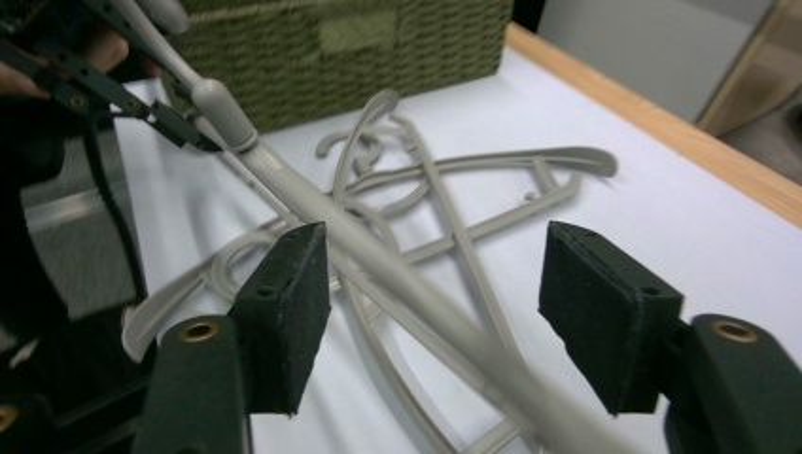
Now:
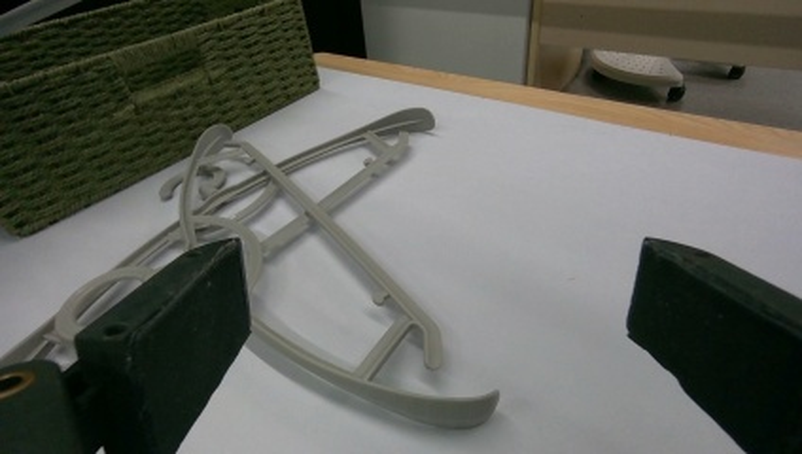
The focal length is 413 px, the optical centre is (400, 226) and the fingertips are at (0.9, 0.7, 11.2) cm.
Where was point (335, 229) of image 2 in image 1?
[476, 265]
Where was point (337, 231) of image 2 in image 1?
[477, 268]
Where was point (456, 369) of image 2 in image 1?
out of view
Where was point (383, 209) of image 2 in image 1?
[530, 255]
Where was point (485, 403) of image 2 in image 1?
out of view
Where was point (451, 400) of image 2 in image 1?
out of view
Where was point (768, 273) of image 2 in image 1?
out of view
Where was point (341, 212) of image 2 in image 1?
[485, 245]
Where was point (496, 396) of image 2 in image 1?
out of view
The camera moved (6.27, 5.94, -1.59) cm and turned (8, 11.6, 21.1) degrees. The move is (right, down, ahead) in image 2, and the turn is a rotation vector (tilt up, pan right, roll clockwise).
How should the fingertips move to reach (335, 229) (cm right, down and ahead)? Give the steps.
Same point in image 1: (476, 265)
Lens distortion: small
Corrected for the turn = (476, 265) rotated by (-8, -11.6, -21.1) degrees = (413, 307)
Disparity in x = 413 − 335 = 78 px
Pixels from centre = 413 − 400 = 13 px
Depth = (focal length × move right − pixels from centre × move ahead) / disparity = (413 × 6.27 − 13 × (-1.59)) / 78 = (2589.51 − (-20.67)) / 78 = 2610.18 / 78 = 33.5 cm
Right of the camera = (x − centre x) × depth / focal length = (335 − 400) × 33.5 / 413 = -5.3 cm
Down from the camera = (y − centre y) × depth / focal length = (229 − 226) × 33.5 / 413 = 0.2 cm
From the fingertips = (right, down, depth) − fingertips = (-5.3, 0.2, 33.5) − (0.9, 0.7, 11.2) = (-6.2, -0.5, 22.3) cm
If I closed now, would that point be between the fingertips? no
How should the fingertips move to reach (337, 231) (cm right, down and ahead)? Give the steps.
Same point in image 1: (477, 268)
Lens distortion: small
Corrected for the turn = (477, 268) rotated by (-8, -11.6, -21.1) degrees = (415, 309)
Disparity in x = 415 − 337 = 78 px
Pixels from centre = 415 − 400 = 15 px
Depth = (focal length × move right − pixels from centre × move ahead) / disparity = (413 × 6.27 − 15 × (-1.59)) / 78 = (2589.51 − (-23.85)) / 78 = 2613.36 / 78 = 33.5 cm
Right of the camera = (x − centre x) × depth / focal length = (337 − 400) × 33.5 / 413 = -5.1 cm
Down from the camera = (y − centre y) × depth / focal length = (231 − 226) × 33.5 / 413 = 0.4 cm
From the fingertips = (right, down, depth) − fingertips = (-5.1, 0.4, 33.5) − (0.9, 0.7, 11.2) = (-6.0, -0.3, 22.3) cm
If I closed now, would that point be between the fingertips? no
